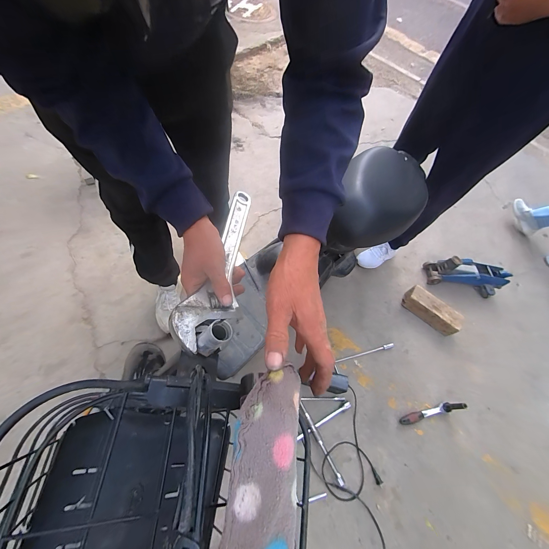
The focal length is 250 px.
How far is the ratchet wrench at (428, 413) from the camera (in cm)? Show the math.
Edge pixels: (399, 422), (465, 403)
Physical size parallel to the image plane ≈ 26.1 cm
Size in pixels = sqrt((465 - 399)^2 + (422 - 403)^2) = 69 px
Distance = focal length * physical size / size in pixels = 250 * 26.1 / 69 = 94.6 cm
